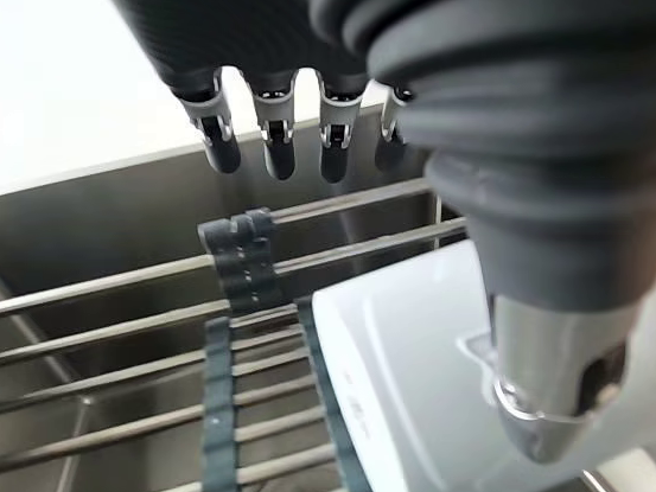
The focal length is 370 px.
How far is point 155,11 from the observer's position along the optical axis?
3.01 inches

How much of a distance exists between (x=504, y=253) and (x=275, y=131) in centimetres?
14.0

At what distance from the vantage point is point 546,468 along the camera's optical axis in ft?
0.32

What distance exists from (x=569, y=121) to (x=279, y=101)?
136 mm

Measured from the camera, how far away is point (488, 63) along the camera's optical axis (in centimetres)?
5.0

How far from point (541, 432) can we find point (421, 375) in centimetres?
2.9

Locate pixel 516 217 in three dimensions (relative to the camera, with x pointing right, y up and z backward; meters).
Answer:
(0.029, 0.004, -0.057)

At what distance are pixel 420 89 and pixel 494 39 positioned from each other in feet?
0.06

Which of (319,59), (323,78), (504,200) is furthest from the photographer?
(323,78)

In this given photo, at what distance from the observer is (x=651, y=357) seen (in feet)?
0.32

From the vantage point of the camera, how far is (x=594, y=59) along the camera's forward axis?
43 mm

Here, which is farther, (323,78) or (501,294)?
(323,78)

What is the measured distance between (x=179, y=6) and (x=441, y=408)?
0.355 ft

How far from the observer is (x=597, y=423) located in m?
0.10

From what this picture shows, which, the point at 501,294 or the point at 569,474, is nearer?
the point at 501,294

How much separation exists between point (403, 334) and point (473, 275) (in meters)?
0.03

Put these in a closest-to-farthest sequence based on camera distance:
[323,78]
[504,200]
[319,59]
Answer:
[504,200]
[319,59]
[323,78]

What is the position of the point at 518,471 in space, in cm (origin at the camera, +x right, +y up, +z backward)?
(5.1, -6.0, -9.7)

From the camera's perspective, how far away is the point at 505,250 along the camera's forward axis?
0.205 feet

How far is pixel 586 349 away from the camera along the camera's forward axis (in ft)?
0.22

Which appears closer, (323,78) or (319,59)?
(319,59)

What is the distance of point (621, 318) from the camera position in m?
0.06

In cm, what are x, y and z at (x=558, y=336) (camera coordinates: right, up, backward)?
(4.2, -1.6, -6.7)
